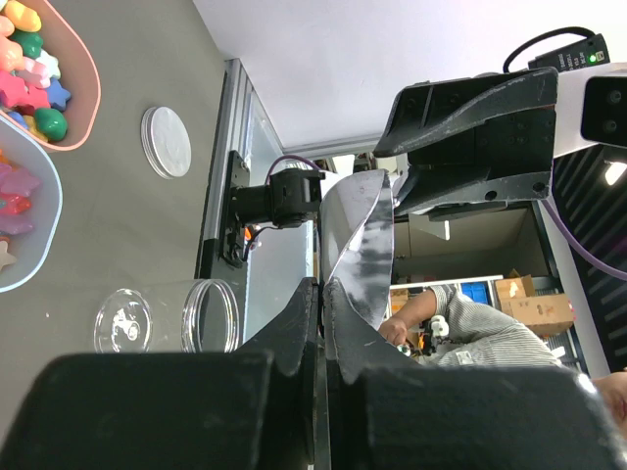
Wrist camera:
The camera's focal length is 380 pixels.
closer: the spot at pixel (595, 69) or the spot at pixel (582, 208):
The spot at pixel (595, 69).
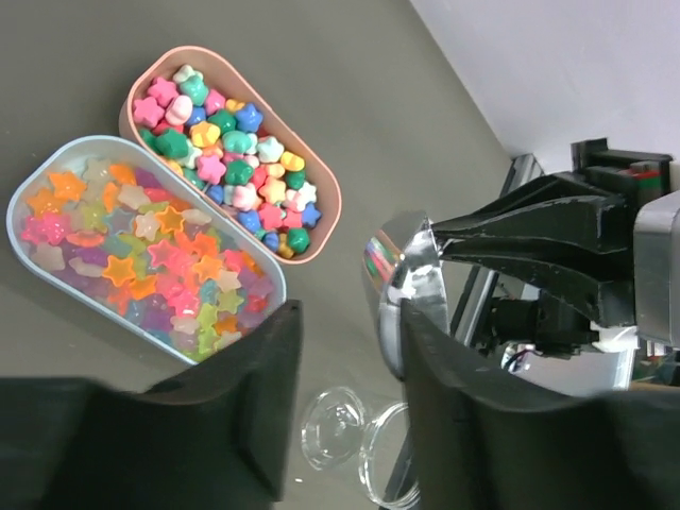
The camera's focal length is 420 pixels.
closer: the spot at pixel (516, 372) or the spot at pixel (367, 352):
The spot at pixel (367, 352).
